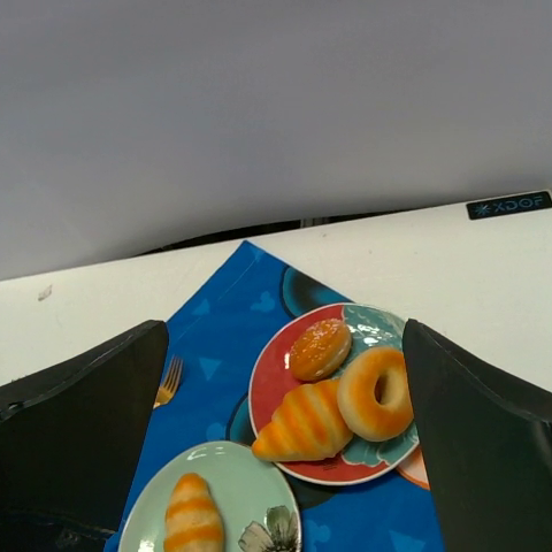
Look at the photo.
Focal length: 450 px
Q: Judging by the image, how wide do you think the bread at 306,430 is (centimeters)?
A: 8.9 centimeters.
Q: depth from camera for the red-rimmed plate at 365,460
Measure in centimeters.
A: 45.3 centimeters.
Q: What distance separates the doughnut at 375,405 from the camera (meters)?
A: 0.429 meters.
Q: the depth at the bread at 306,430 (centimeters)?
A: 44.3 centimeters.
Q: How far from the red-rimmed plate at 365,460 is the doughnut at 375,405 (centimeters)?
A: 6.7 centimeters.
